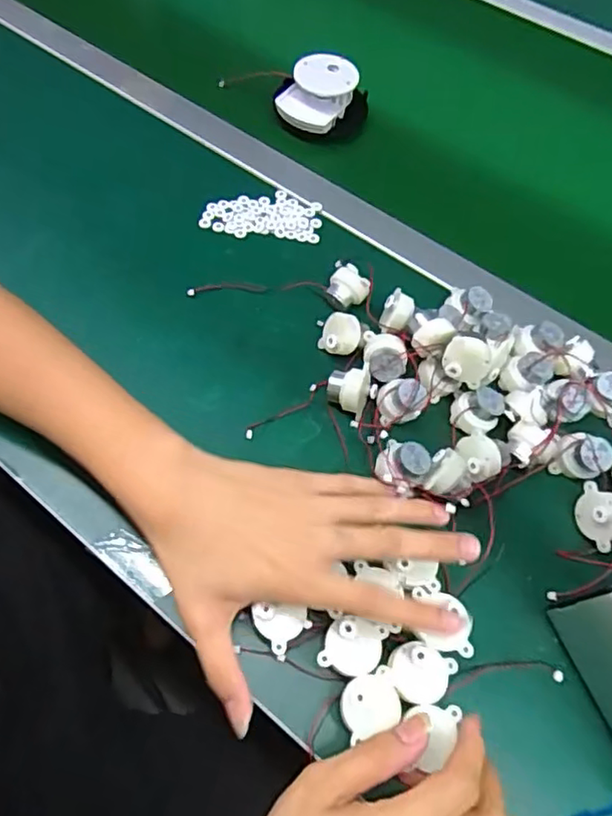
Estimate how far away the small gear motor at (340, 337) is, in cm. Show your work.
Edge pixels: (317, 340), (361, 340)
Actual span ≈ 3.5 cm
Span in pixels = 361 - 317 = 44 px
Focal length ≈ 590 px
Depth = focal length · actual span / span in pixels = 590 · 3.5 / 44 = 46.9 cm
